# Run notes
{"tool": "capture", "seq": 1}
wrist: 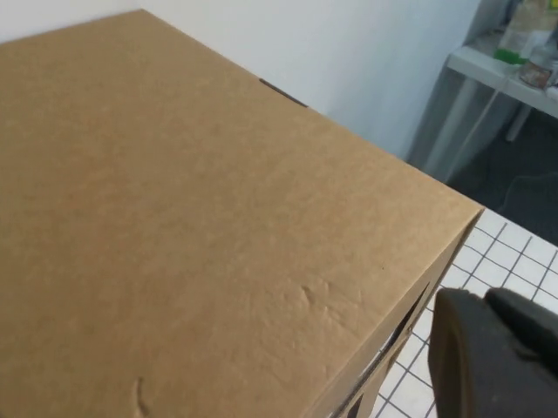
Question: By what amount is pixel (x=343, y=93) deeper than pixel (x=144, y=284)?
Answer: about 23.9 inches

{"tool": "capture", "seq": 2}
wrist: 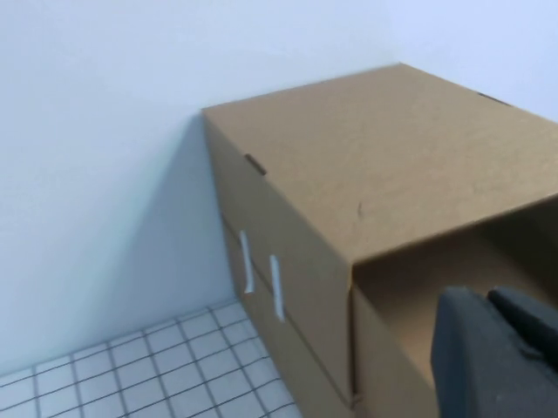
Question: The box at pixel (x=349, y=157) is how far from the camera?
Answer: about 18.4 inches

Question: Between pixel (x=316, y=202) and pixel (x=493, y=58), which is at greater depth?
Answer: pixel (x=493, y=58)

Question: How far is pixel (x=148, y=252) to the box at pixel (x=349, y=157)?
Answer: about 12.8 inches

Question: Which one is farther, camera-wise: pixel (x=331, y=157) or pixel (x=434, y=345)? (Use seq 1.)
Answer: pixel (x=331, y=157)

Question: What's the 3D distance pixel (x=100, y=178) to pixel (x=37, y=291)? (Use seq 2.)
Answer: about 6.6 inches

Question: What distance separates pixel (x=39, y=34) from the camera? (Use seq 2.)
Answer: about 20.0 inches

